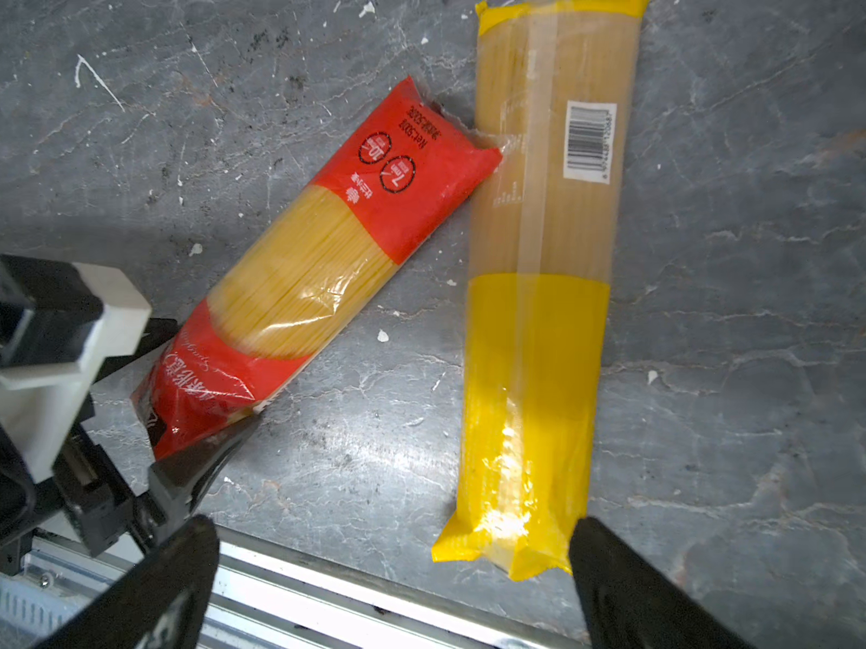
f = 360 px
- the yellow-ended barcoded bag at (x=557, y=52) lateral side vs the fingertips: right
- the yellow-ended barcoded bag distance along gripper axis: 16.1 cm
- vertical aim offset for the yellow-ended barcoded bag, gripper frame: up: 12.1 cm
